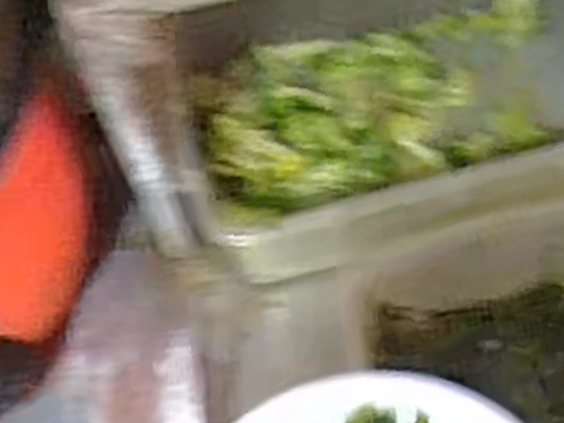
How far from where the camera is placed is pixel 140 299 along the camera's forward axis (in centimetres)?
66.4

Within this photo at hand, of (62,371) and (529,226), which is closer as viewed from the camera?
(529,226)

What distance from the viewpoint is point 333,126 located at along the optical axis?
0.713 m

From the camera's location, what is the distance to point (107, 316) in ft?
2.202

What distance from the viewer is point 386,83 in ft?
2.397

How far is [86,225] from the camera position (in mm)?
665

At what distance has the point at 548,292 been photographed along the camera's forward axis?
0.611 metres

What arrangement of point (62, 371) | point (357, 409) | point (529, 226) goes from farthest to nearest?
point (62, 371) > point (529, 226) > point (357, 409)

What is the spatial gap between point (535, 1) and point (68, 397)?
437 millimetres

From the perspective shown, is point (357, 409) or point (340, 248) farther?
point (340, 248)

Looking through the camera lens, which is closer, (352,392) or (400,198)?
(352,392)

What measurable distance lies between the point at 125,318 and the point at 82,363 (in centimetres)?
4.2

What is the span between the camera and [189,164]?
618mm

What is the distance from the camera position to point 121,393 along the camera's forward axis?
659mm

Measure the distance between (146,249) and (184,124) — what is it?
8.9cm

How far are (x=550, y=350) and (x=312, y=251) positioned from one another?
16.3cm

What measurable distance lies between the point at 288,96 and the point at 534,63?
0.619 feet

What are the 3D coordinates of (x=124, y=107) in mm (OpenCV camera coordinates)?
(-84, -56, 537)

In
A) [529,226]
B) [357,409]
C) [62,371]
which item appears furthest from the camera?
[62,371]

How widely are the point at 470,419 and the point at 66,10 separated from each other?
26.3cm

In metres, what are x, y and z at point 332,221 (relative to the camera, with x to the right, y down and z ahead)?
(0.032, 0.006, 0.617)

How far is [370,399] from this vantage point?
1.289 feet

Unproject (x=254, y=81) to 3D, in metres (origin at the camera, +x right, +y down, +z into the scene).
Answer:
(-0.020, -0.096, 0.730)
